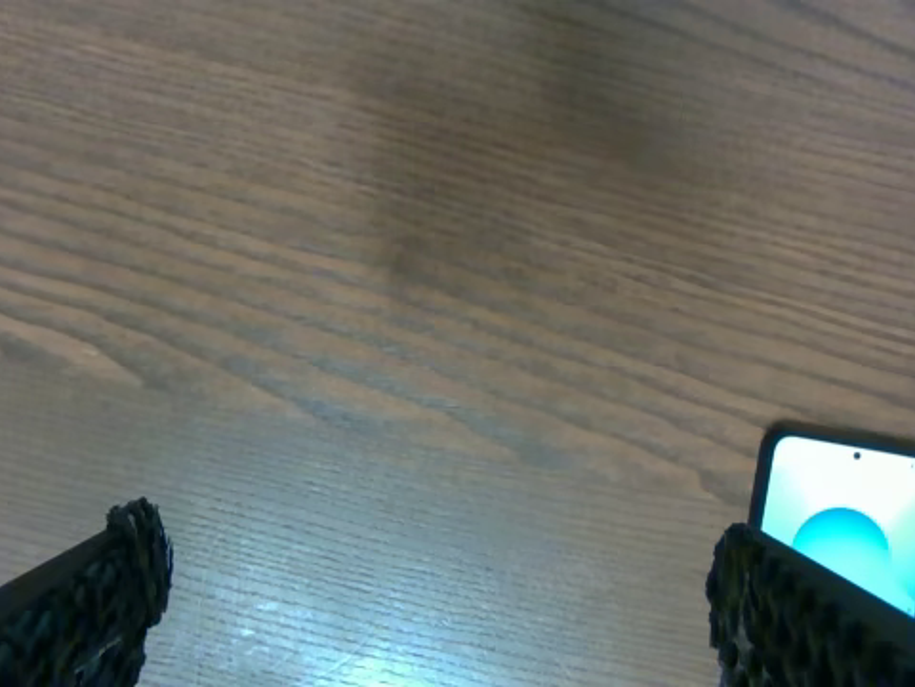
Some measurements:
how far is the phone away from the gripper tips
In cm, please. No need to be exact. Return JSON.

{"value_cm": 24}

